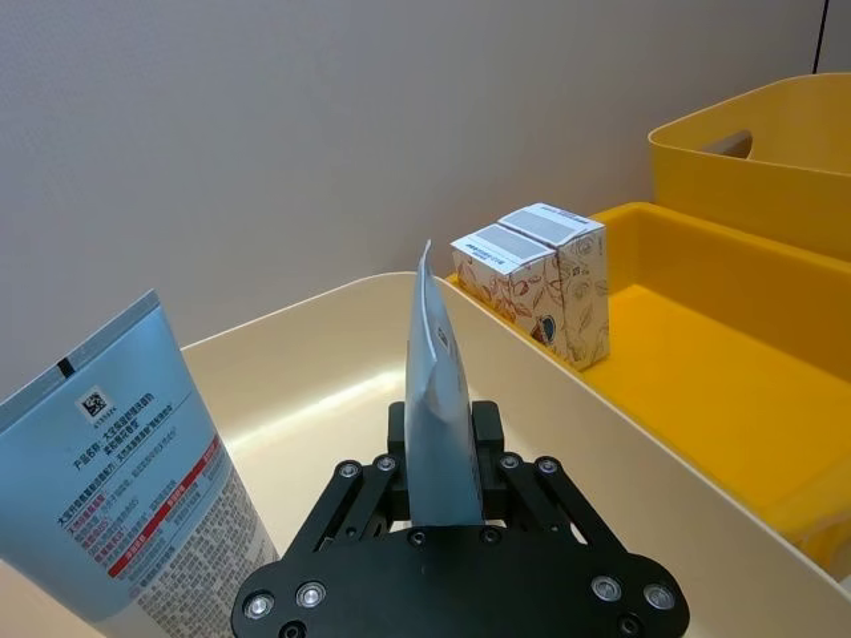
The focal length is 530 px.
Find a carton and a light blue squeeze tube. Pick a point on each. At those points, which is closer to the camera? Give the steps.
Carton: pixel (577, 238), depth: about 29.8 cm
Light blue squeeze tube: pixel (130, 521), depth: about 14.5 cm
Compare the depths: 14.5 < 29.8
Closer to the camera: light blue squeeze tube
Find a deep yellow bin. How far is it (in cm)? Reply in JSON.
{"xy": [785, 192], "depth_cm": 29.7}
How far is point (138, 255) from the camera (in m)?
0.303
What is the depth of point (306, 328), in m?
0.357
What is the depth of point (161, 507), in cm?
15.4
